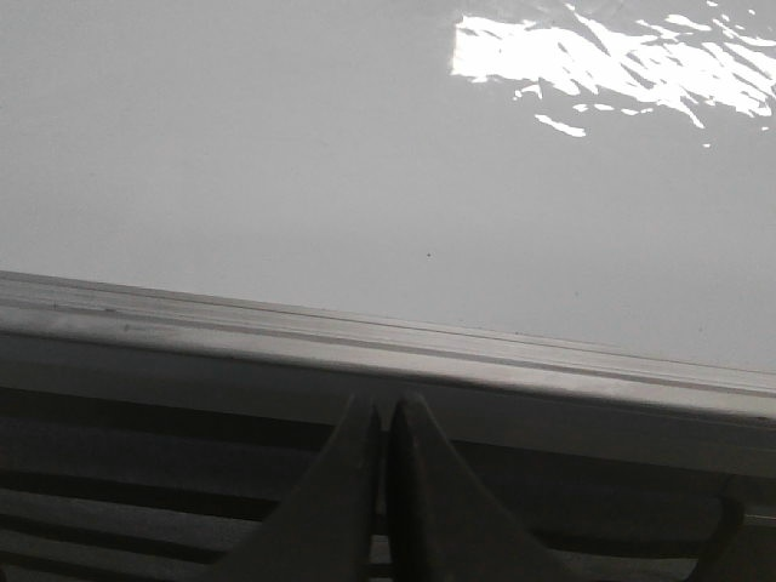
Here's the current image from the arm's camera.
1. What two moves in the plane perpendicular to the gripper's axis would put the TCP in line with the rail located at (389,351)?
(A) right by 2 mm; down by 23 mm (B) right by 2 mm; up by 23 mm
A
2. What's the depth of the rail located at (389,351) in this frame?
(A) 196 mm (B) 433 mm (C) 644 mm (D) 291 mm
A
